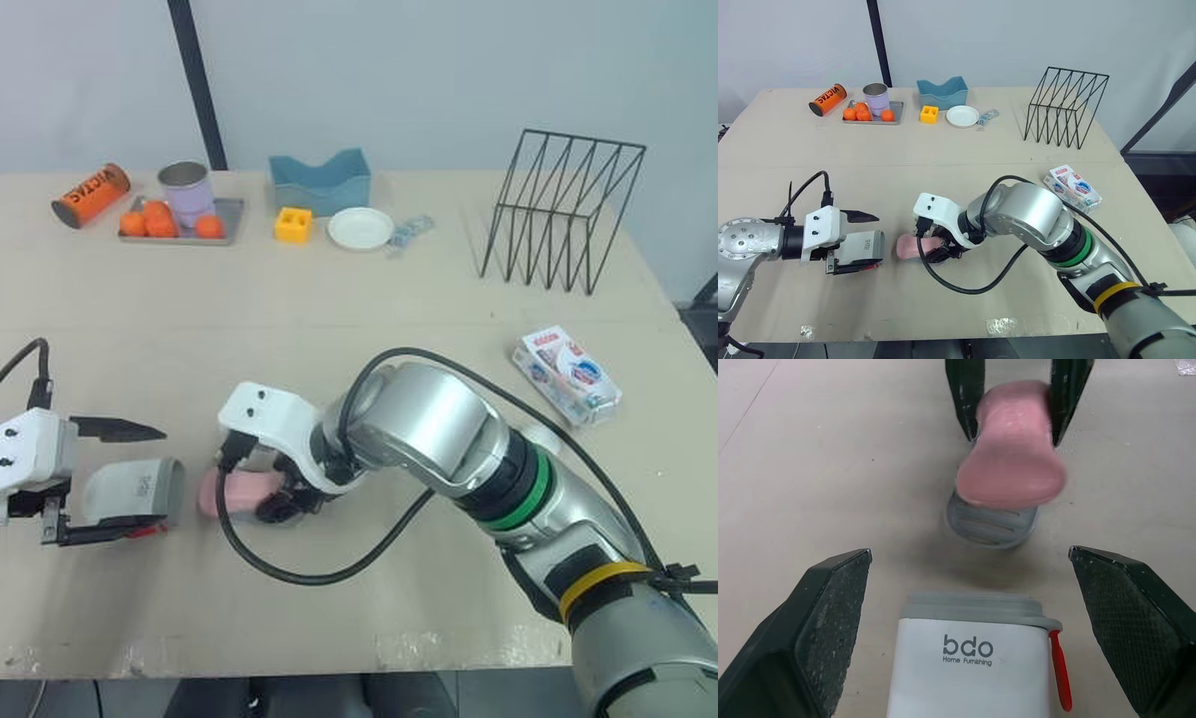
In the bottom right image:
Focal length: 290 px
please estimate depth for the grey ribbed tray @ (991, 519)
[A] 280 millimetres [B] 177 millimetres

[B]

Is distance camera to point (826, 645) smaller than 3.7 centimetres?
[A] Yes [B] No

[B]

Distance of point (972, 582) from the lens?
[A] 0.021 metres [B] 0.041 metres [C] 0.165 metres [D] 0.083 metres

[C]

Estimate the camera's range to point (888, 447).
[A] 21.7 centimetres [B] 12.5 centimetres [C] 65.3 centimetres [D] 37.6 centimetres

[A]

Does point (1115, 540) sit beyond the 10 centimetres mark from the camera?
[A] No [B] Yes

[B]

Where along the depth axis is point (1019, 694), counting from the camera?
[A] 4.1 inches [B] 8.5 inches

[A]

